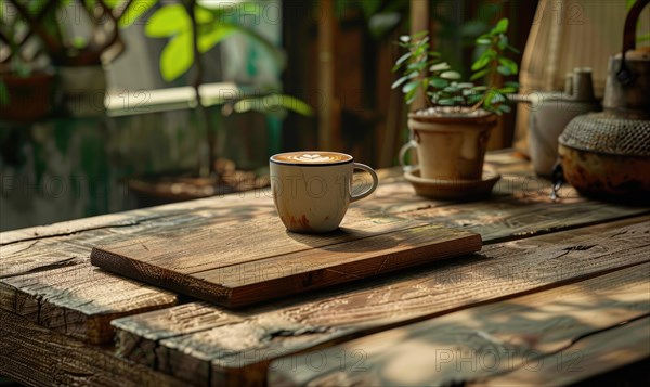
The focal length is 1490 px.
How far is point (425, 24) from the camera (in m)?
2.233
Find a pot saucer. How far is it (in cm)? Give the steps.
Location: (453, 186)
Opposite edges: (404, 177), (493, 186)
Size in the image = √((493 - 404)² + (186 - 177)²) = 89 px
Real size ≈ 11.3 cm
Depth = focal length · real size / size in the image = 1490 · 11.3 / 89 = 189.2 cm
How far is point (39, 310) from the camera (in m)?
1.491
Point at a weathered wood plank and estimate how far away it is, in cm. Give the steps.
Location: (280, 256)
Opposite edges: (98, 266), (481, 243)
Size in the image = √((481 - 98)² + (266 - 243)²) = 384 px
Real size ≈ 39.7 cm
Depth = focal length · real size / size in the image = 1490 · 39.7 / 384 = 154.0 cm
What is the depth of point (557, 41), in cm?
213.9
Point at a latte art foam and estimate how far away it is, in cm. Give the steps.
Location: (311, 157)
Opposite edges: (271, 157), (351, 157)
Size in the image = 351 - 271 = 80 px
Real size ≈ 8.7 cm
Depth = focal length · real size / size in the image = 1490 · 8.7 / 80 = 162.0 cm
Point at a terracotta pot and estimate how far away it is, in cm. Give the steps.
Location: (450, 143)
Opposite edges: (402, 147), (489, 139)
Size in the image = √((489 - 402)² + (147 - 139)²) = 87 px
Real size ≈ 11.0 cm
Depth = focal length · real size / size in the image = 1490 · 11.0 / 87 = 188.4 cm
